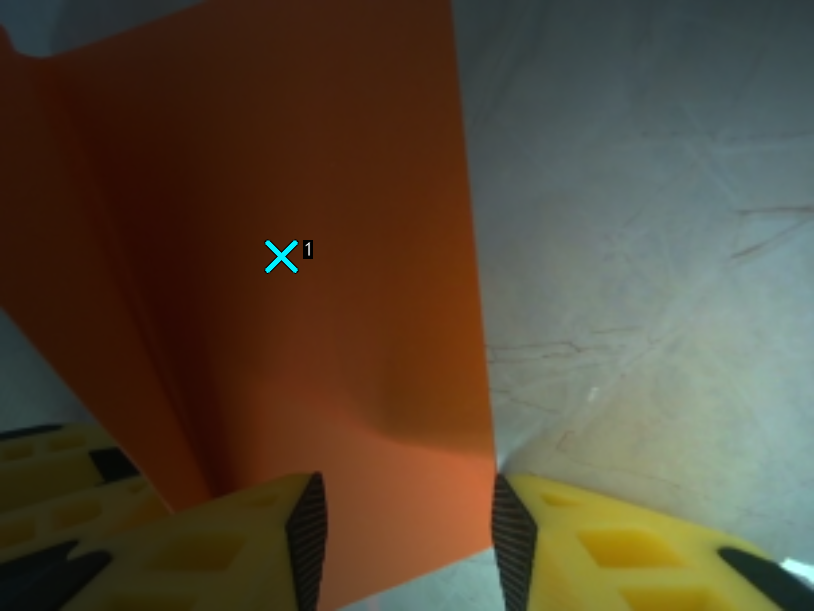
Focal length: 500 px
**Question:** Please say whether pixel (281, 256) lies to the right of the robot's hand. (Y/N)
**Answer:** N

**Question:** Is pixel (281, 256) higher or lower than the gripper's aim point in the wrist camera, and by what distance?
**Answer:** 4.0 cm up

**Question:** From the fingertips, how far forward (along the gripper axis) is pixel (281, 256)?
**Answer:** 2.0 cm

